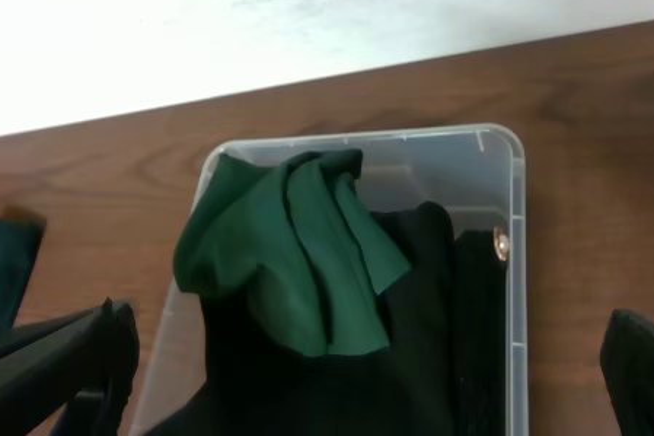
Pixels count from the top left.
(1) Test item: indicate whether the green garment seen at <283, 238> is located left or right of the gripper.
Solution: left
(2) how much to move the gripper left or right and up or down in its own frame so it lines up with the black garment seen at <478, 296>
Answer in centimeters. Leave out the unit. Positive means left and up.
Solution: -7.3, -13.7
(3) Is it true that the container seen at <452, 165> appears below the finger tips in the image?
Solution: no
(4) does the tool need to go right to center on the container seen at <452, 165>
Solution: yes
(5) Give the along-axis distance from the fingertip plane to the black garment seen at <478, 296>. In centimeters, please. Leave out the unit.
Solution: 18.3
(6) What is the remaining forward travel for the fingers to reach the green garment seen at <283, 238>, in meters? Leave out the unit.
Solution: 0.207
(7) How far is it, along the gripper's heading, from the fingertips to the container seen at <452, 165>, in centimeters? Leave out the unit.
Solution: 29.0
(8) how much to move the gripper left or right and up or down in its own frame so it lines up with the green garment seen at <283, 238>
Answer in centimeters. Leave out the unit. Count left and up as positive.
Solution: 6.1, -10.7
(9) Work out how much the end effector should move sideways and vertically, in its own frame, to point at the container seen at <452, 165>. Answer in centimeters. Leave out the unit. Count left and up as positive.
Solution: -6.7, -8.8
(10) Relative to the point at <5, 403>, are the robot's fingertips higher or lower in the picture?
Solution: higher
